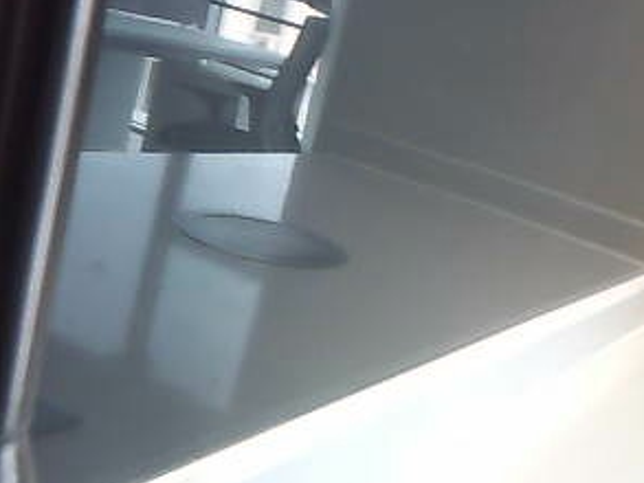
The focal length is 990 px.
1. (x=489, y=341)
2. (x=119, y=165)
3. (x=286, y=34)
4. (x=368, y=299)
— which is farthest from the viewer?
(x=489, y=341)

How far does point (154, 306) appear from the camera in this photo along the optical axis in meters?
0.34

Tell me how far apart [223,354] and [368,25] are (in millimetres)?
140

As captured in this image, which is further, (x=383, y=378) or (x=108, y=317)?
(x=383, y=378)

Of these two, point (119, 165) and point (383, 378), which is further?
point (383, 378)

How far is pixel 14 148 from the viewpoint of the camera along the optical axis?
0.15m

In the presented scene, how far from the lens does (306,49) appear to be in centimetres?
36.9

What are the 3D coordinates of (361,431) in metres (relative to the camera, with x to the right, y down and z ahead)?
(0.018, 0.088, 0.458)

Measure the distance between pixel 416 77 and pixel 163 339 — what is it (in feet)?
0.56

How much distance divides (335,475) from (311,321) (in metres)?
0.07

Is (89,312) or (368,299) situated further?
(368,299)

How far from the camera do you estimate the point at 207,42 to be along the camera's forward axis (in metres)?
0.32

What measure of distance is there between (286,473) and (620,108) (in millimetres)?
433

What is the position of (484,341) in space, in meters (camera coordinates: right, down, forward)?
(0.102, 0.063, 0.620)

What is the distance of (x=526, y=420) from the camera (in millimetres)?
654

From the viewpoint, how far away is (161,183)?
1.069 feet

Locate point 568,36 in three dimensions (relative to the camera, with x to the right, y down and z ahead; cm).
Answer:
(14.5, -12.2, 58.3)

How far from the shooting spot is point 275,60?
35.6cm

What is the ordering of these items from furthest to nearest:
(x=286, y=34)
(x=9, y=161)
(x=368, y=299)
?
(x=368, y=299) > (x=286, y=34) > (x=9, y=161)

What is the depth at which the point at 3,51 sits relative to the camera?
143 millimetres

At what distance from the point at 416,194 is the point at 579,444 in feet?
0.81

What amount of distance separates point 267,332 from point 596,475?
279mm

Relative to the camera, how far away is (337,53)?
387 millimetres
